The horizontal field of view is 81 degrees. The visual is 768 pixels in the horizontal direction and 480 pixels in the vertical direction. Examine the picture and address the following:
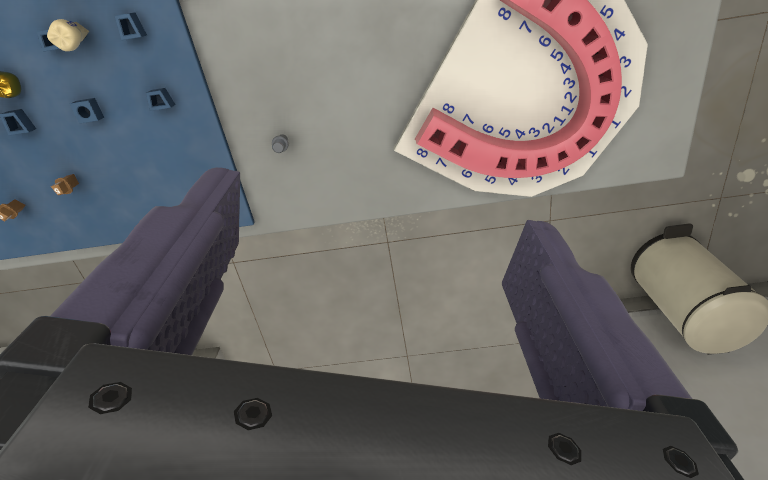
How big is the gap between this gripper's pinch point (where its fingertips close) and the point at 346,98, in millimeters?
364

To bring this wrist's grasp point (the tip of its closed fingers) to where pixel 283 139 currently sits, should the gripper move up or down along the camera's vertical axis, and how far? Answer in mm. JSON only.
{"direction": "up", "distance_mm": 106}

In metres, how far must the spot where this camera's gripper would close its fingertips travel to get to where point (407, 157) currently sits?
0.365

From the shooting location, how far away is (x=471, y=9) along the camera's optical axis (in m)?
0.434

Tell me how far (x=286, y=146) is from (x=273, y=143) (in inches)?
0.65

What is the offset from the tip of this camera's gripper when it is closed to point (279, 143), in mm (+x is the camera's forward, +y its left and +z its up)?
(321, 110, 100)

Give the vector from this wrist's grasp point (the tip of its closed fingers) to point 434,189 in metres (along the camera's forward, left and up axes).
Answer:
(0.386, -0.062, 0.058)

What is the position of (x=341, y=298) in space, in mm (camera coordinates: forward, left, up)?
(1766, 168, -231)

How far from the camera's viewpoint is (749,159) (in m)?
1.479

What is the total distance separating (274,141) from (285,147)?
0.046ft

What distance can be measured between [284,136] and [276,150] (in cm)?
2.6

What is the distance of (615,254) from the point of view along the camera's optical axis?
1.669 meters

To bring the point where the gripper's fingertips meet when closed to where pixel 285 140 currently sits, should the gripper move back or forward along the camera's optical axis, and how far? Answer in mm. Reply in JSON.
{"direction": "forward", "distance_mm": 331}

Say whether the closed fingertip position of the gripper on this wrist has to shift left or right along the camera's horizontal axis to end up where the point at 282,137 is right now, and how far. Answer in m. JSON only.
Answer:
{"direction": "left", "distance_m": 0.109}

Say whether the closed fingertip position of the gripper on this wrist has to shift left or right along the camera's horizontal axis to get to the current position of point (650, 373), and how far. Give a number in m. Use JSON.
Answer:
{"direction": "right", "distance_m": 0.057}

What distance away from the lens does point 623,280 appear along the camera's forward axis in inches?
68.19

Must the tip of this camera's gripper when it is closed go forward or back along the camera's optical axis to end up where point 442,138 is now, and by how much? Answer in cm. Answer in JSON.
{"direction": "forward", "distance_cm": 32.0}

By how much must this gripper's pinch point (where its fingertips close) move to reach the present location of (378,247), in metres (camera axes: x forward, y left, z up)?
(1.491, 0.019, -0.031)

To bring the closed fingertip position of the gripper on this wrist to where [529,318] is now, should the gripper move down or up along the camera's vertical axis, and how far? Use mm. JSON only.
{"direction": "down", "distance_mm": 27}

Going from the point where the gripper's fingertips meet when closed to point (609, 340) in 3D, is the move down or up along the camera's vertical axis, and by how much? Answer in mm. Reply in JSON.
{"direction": "down", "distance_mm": 26}
